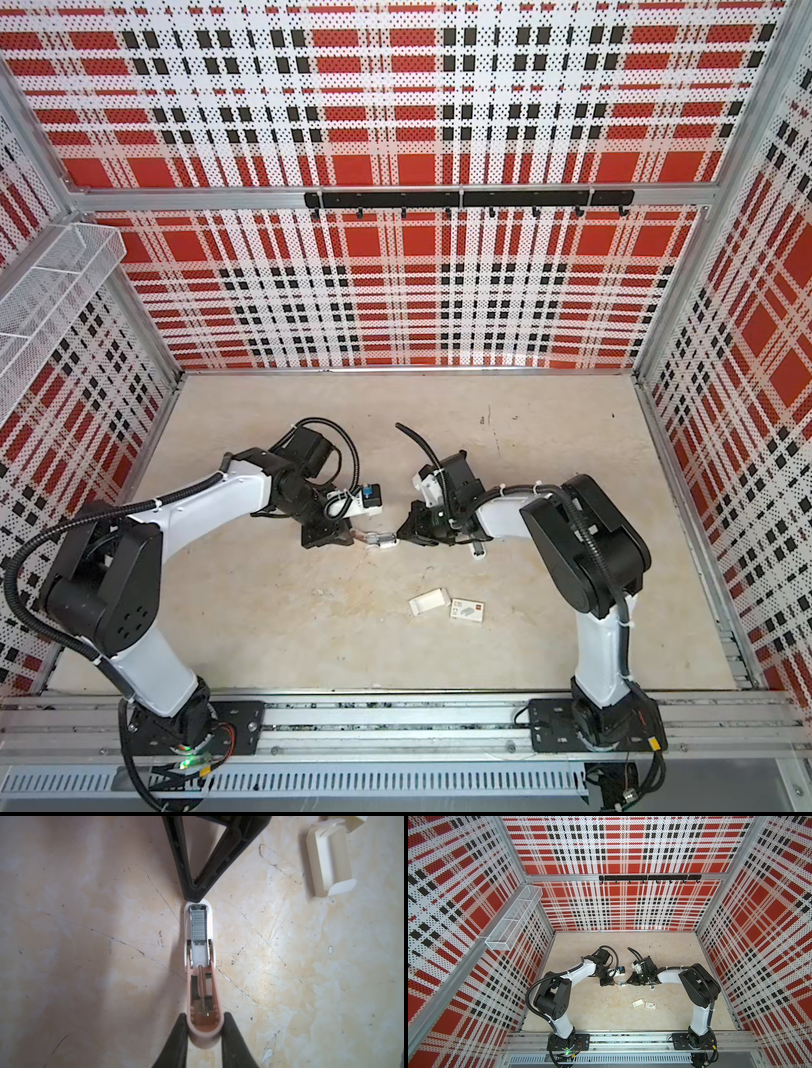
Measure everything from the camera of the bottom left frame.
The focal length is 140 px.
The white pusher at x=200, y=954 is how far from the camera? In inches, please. 5.0 inches
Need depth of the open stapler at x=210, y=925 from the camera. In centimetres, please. 14.5 centimetres
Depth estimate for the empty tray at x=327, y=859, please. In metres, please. 0.152 metres
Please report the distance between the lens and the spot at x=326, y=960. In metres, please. 0.155 metres
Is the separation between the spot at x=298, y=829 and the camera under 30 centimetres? Yep
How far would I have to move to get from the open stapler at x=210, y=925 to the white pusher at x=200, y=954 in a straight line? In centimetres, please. 3.3 centimetres
